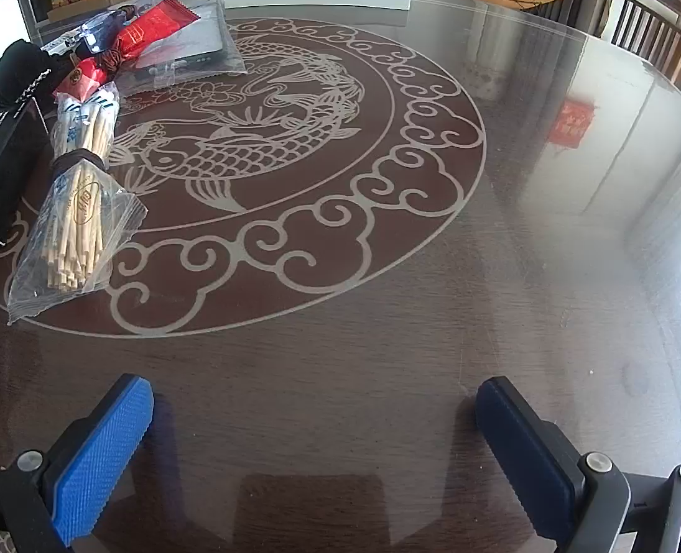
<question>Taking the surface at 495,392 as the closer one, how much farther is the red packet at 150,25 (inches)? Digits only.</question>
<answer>4.4</answer>
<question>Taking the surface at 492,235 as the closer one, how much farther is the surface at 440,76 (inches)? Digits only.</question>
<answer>3.4</answer>
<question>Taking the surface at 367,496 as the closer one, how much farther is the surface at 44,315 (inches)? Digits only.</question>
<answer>0.9</answer>
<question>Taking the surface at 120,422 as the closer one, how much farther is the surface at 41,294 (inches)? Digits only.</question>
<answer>1.1</answer>
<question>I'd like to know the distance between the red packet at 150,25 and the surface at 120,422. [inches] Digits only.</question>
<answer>10.7</answer>
